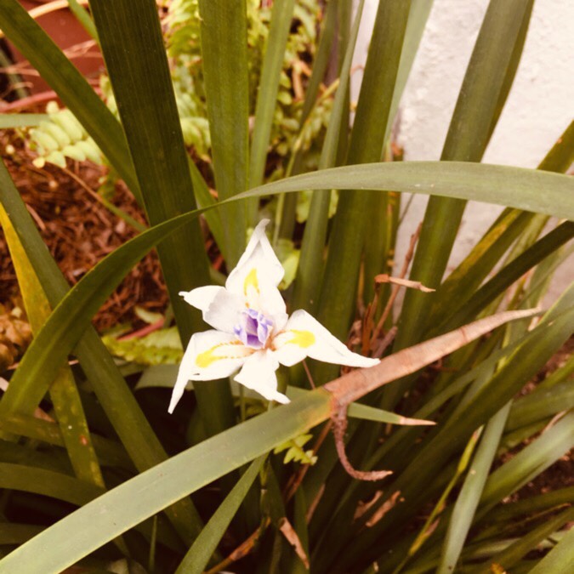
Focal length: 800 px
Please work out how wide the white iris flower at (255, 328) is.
Roughly 6 centimeters.
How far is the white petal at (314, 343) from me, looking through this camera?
Roughly 25 centimeters.
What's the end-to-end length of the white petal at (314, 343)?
Roughly 3 centimeters.
